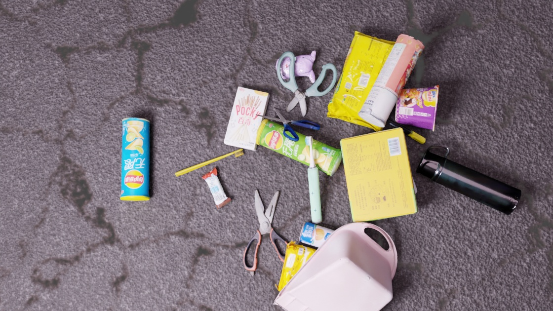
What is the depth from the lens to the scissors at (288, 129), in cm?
114.9
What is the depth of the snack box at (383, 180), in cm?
111.1
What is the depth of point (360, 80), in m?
1.12
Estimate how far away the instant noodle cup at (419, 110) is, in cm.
112.5
